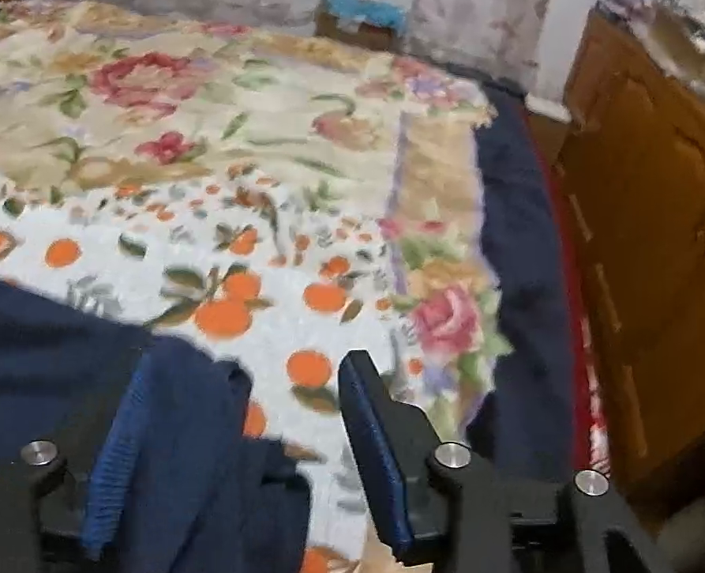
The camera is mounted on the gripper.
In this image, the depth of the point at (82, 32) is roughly 98.9 centimeters.
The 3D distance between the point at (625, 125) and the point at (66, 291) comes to 162.7 centimeters.
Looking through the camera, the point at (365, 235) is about 68.7 centimeters away.
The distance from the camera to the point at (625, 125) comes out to 134.9 centimeters.
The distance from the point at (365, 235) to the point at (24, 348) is 54.6 centimeters.
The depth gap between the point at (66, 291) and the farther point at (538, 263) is 52.4 centimeters.
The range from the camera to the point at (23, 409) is 15.9 centimeters.
